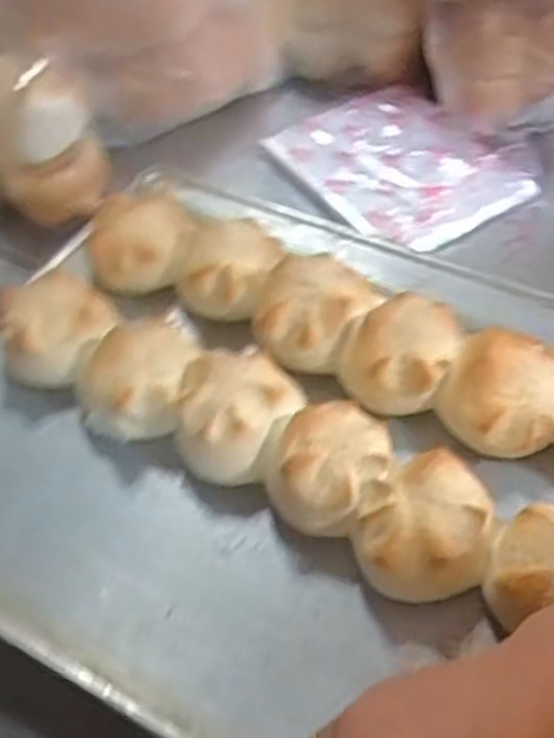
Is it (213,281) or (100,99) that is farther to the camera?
(100,99)

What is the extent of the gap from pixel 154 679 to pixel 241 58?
21.59 inches

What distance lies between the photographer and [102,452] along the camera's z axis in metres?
0.526

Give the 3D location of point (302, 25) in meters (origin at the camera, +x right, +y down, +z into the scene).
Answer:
(0.024, -0.315, 0.780)

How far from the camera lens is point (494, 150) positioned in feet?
2.256

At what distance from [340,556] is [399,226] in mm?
301

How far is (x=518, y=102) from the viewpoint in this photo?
28.23 inches

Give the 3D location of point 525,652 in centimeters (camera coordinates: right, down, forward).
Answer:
(9.2, 10.5, 30.1)

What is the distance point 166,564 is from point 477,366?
0.217m

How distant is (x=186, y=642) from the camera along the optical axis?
0.450 m

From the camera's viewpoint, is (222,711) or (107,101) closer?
(222,711)

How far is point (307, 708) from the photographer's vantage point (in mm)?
422

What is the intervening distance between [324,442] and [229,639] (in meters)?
0.120

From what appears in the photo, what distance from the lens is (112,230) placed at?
571mm

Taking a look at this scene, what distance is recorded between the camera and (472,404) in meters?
0.489

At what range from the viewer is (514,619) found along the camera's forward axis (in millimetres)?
421

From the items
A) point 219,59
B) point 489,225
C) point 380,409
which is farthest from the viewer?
point 219,59

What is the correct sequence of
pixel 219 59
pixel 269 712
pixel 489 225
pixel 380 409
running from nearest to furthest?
pixel 269 712 < pixel 380 409 < pixel 489 225 < pixel 219 59

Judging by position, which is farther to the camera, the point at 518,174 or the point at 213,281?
the point at 518,174

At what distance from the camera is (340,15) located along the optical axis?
2.488ft

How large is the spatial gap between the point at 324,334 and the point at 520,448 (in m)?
0.139

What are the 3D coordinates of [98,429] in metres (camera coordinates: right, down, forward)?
(-0.113, 0.039, 0.528)
